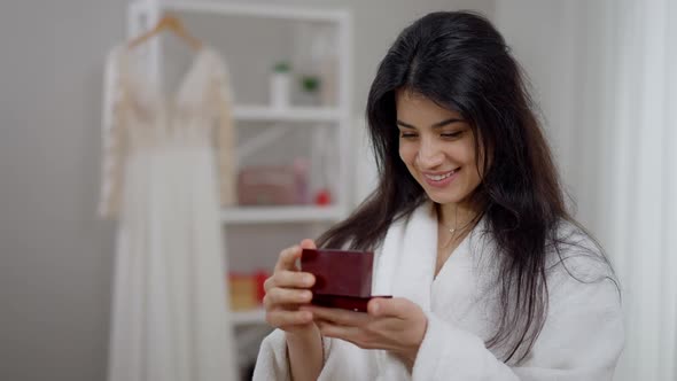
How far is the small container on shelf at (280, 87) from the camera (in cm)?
243.6
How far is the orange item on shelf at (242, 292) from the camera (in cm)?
248.0
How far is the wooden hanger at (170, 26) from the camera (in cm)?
218.4
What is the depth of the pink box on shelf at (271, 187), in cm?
246.7
